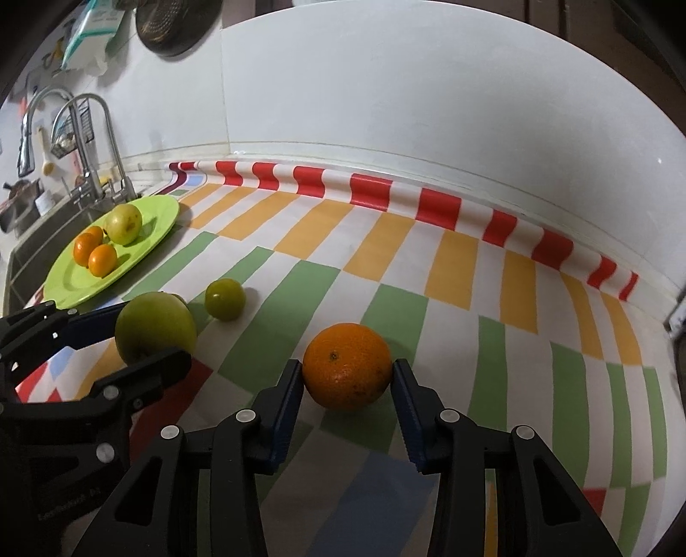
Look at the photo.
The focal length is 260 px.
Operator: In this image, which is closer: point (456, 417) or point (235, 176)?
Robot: Point (456, 417)
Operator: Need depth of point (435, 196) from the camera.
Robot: 23.9 cm
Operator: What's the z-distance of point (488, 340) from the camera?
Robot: 16.4 cm
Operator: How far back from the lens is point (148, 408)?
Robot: 11.8 cm
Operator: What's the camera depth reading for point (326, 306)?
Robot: 18.2 cm
